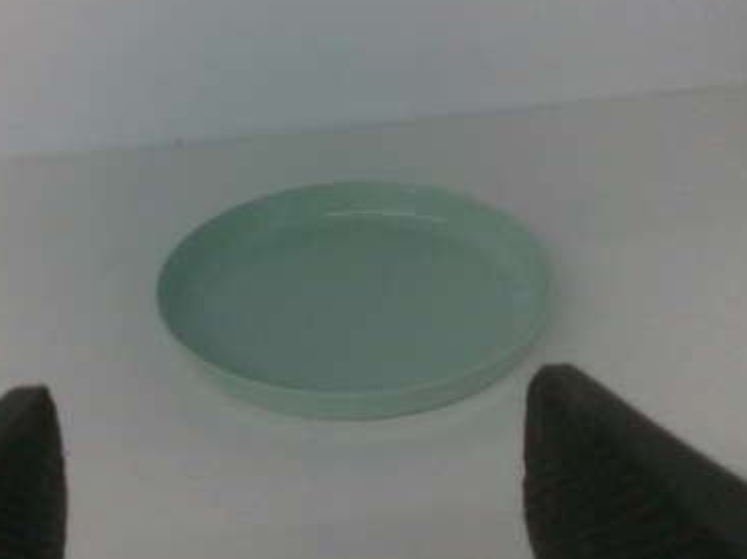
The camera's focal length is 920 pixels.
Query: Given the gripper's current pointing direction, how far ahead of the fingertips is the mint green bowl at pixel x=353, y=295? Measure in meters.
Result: 0.315 m.
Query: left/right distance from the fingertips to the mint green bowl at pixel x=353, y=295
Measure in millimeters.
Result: Right by 39 mm.
